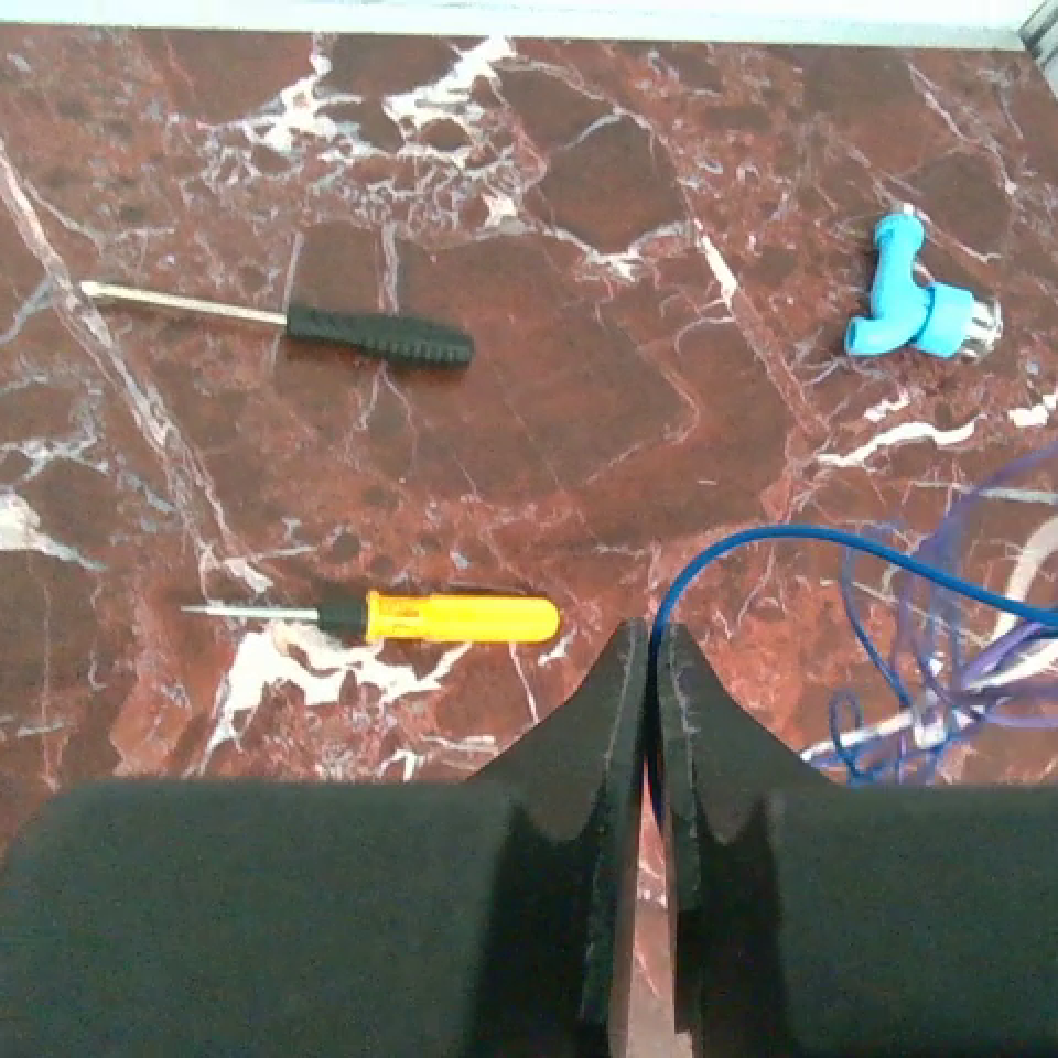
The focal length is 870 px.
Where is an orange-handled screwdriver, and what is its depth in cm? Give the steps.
Position in the image: (444, 618)
Endpoints: (186, 612), (558, 619)
Span in pixels = √((558 − 186)² + (619 − 612)²) = 372 px
True span ≈ 13.2 cm
Distance from the camera = focal length × true span ÷ span in pixels = 870 × 13.2 ÷ 372 = 30.9 cm
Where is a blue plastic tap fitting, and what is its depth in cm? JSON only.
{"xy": [940, 318], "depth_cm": 46.1}
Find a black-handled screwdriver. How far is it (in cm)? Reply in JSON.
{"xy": [400, 340], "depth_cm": 35.3}
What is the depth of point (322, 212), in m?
0.376
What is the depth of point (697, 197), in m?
0.466
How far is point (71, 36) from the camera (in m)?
0.359
